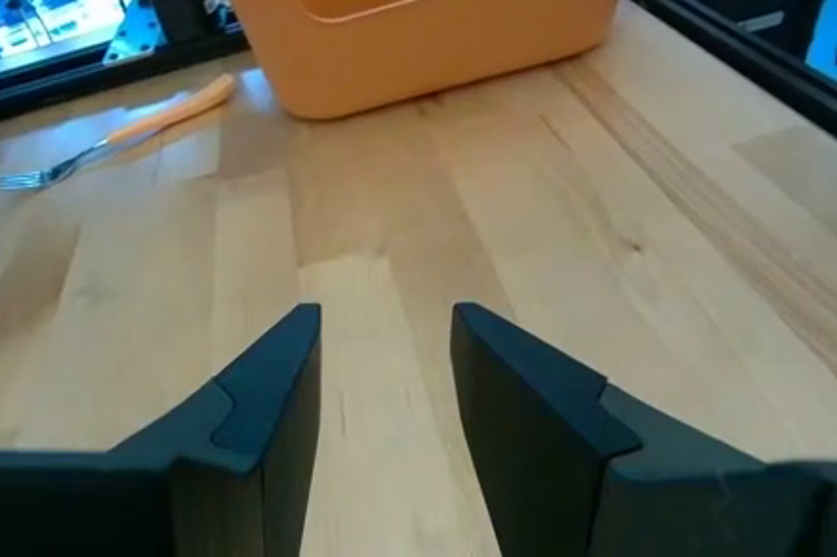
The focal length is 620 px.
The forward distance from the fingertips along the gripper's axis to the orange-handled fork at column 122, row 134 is 37.6 cm.
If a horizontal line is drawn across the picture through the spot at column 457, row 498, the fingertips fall above it.
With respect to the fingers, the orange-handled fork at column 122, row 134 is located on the left.
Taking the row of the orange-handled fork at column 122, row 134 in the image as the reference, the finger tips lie below it.
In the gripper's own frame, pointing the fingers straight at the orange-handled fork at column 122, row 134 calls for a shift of 17.1 cm left and 4.5 cm down.
